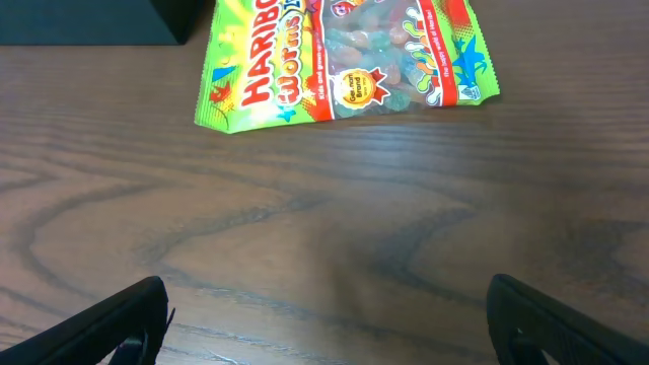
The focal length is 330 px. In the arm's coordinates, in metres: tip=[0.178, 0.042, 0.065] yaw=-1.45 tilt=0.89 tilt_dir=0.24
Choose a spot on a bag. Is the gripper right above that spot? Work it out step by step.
Bag: pixel (314, 60)
Going straight down, the gripper lands at: (345, 318)
Offset right in the picture: about -0.014 m
Offset up in the picture: about 0.154 m
Picture right, in the arm's axes = (cos(yaw), sin(yaw)) = (cos(-1.45), sin(-1.45)) = (0.121, -0.993)
Picture up, in the arm's axes = (-sin(yaw), cos(yaw)) = (0.993, 0.121)
Move = offset right * picture right + offset up * picture up = -0.014 * (0.121, -0.993) + 0.154 * (0.993, 0.121) = (0.151, 0.033) m
Goal = tip + move = (0.178, 0.042) + (0.151, 0.033) = (0.329, 0.075) m
Distance to move = sqrt(0.151^2 + 0.033^2) = 0.155 m
Lined up (within 0.02 m)? 0.155 >= 0.02, so no
